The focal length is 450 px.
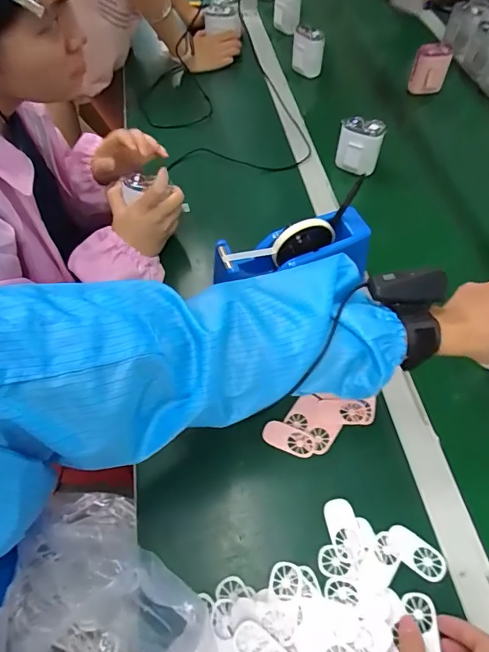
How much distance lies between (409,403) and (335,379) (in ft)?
0.48

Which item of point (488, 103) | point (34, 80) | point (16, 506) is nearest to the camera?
point (16, 506)

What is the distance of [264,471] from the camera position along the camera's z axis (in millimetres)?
486

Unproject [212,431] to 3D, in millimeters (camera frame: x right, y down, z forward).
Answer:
(-37, 120, 510)

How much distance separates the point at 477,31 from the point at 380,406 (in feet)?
2.96

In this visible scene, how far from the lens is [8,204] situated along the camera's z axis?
0.50m

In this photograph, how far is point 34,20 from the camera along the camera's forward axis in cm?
39.5

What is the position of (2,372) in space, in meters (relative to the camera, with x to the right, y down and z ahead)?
(-0.139, 0.027, 0.257)

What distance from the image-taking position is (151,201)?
0.59 m

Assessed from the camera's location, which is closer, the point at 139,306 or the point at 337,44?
the point at 139,306

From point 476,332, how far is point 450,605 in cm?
25.6

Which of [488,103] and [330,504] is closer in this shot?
[330,504]

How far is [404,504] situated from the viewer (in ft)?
1.53

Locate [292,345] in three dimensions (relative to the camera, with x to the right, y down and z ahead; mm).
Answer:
(41, 17, 385)

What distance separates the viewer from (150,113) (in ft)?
3.04

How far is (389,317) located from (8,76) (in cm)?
43.9

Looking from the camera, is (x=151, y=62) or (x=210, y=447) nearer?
(x=210, y=447)

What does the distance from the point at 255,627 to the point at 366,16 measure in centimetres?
152.0

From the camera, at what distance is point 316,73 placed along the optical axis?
96.2 cm

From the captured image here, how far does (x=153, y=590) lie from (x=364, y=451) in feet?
0.85

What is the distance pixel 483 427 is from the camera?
0.59 meters

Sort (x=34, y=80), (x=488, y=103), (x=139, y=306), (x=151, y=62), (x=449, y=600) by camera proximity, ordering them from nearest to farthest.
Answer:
(x=139, y=306) → (x=449, y=600) → (x=34, y=80) → (x=488, y=103) → (x=151, y=62)

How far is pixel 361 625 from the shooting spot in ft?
1.30
